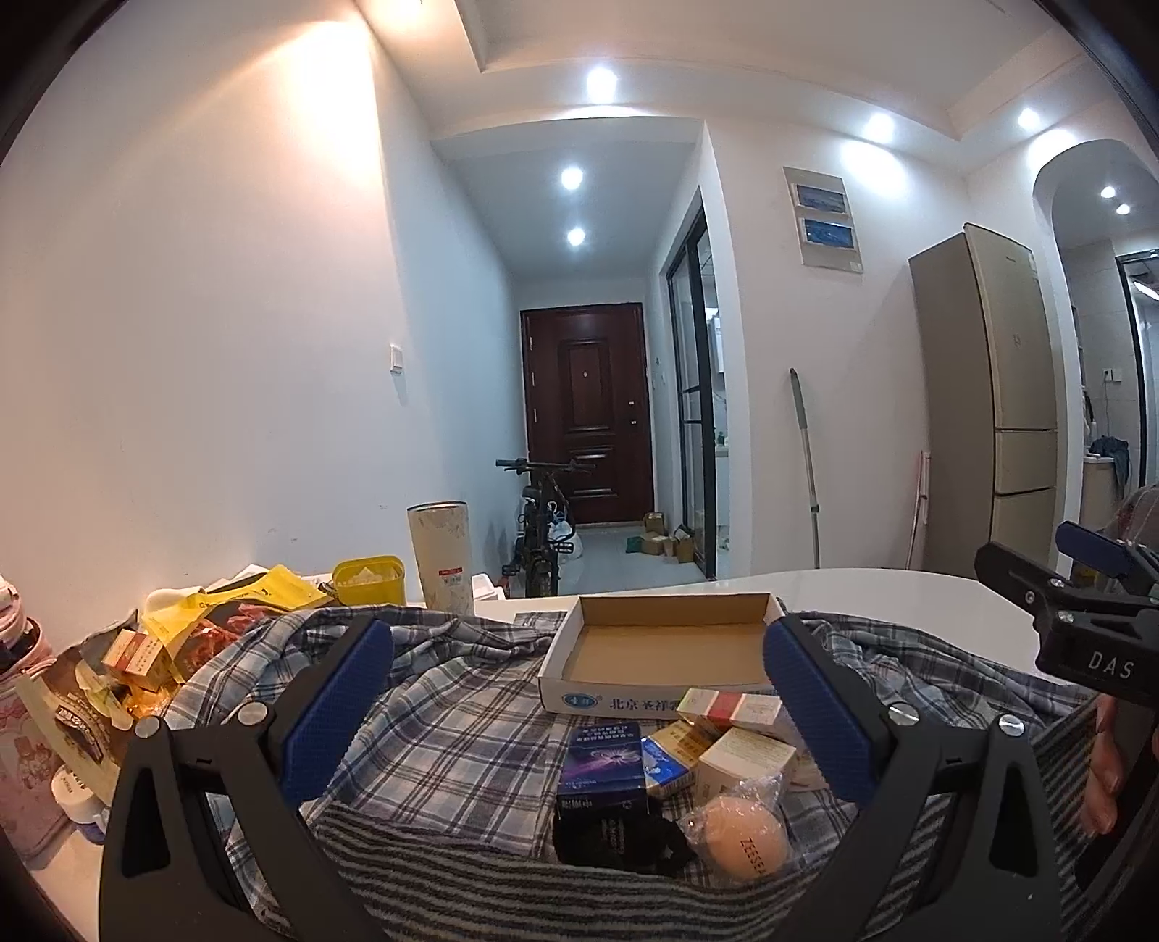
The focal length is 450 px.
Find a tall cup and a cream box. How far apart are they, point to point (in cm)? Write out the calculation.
Tall cup: pixel (440, 558), depth: about 55.3 cm
Cream box: pixel (746, 758), depth: about 22.5 cm
Gap across the image: about 29.4 cm
Depth gap = 55.3 - 22.5 = 32.8 cm
Distance = sqrt(gap across the image^2 + depth gap^2) = sqrt(29.4^2 + 32.8^2) = 44.0 cm
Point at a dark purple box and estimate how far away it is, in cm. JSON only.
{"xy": [605, 760], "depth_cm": 23.9}
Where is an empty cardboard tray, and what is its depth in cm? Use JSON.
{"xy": [669, 648], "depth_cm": 46.7}
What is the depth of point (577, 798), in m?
0.20
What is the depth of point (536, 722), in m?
0.36
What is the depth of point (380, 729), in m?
0.31
